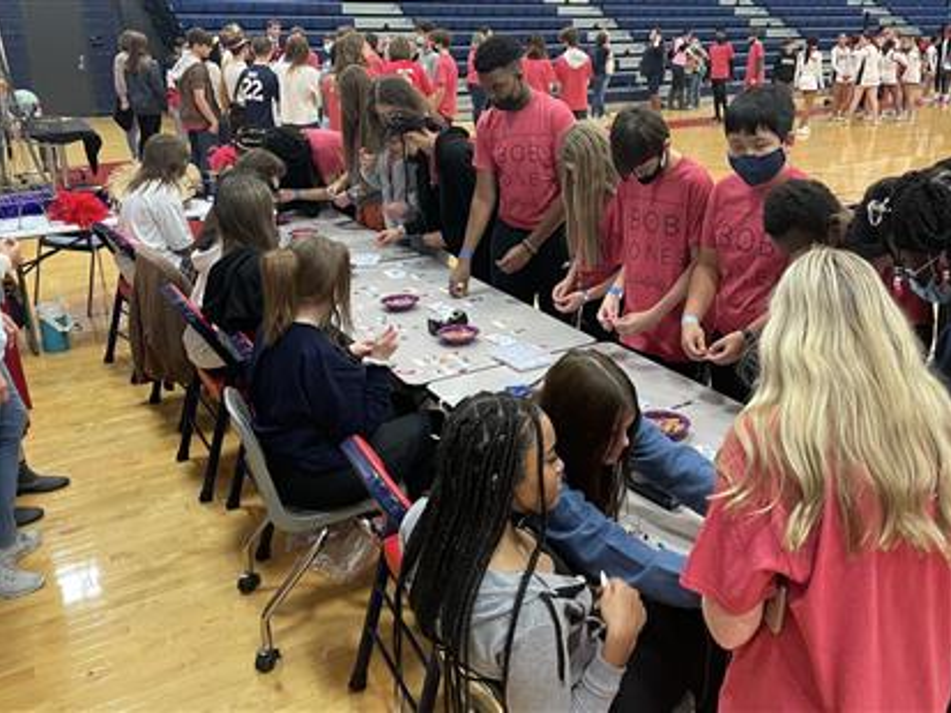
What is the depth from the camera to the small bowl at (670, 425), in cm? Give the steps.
Edge pixels: (645, 410), (689, 435)
Physical size across the line of sight ≈ 13.2 cm
Size in pixels = √((689 - 645)² + (435 - 410)²) = 51 px
Focal length ≈ 920 px
Distance = focal length × physical size / size in pixels = 920 × 13.2 / 51 = 238.1 cm
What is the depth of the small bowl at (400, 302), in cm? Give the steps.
Edge pixels: (380, 303), (419, 299)
Physical size across the line of sight ≈ 15.1 cm
Size in pixels = √((419 - 380)² + (303 - 299)²) = 39 px
Distance = focal length × physical size / size in pixels = 920 × 15.1 / 39 = 356.2 cm
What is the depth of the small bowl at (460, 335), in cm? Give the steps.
Edge pixels: (436, 335), (479, 334)
Physical size across the line of sight ≈ 14.8 cm
Size in pixels = √((479 - 436)² + (335 - 334)²) = 43 px
Distance = focal length × physical size / size in pixels = 920 × 14.8 / 43 = 316.7 cm
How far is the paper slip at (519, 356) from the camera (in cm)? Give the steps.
Edge pixels: (491, 352), (552, 361)
Physical size across the line of sight ≈ 20.3 cm
Size in pixels = √((552 - 491)² + (361 - 352)²) = 62 px
Distance = focal length × physical size / size in pixels = 920 × 20.3 / 62 = 301.2 cm
